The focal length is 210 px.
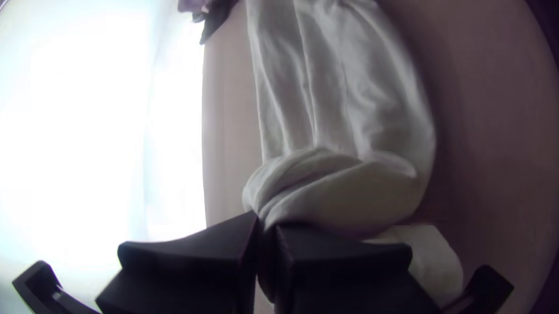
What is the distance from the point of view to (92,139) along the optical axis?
1.215 feet

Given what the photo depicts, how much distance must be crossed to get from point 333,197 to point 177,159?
0.539m

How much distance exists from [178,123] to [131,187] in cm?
23.4

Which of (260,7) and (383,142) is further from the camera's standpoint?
(260,7)

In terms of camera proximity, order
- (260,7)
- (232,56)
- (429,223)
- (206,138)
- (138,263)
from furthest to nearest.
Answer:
(206,138)
(232,56)
(260,7)
(429,223)
(138,263)

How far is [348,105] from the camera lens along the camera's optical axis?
0.542ft

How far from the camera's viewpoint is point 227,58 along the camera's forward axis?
35.7 centimetres

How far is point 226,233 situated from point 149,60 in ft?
2.278

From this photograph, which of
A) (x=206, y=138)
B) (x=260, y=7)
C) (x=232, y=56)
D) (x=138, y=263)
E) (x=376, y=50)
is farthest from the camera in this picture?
(x=206, y=138)

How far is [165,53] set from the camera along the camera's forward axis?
556mm

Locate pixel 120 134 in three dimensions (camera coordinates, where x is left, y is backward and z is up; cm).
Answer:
(42.8, -43.1, 6.6)

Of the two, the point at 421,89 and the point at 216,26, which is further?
the point at 216,26

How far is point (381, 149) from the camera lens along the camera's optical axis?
139 millimetres

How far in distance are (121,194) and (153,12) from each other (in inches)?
27.09

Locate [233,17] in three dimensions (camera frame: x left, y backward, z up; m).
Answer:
(0.092, -0.357, 0.301)

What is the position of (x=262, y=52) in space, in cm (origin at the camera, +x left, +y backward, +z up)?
(1.9, -23.2, 13.1)

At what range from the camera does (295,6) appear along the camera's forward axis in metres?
0.202

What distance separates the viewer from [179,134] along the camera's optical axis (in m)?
0.548

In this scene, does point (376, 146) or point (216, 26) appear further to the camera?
point (216, 26)

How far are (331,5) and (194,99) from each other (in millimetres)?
424

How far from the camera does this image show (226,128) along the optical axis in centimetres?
33.9

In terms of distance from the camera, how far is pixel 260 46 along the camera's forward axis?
0.235m

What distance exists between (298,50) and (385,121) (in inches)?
5.07
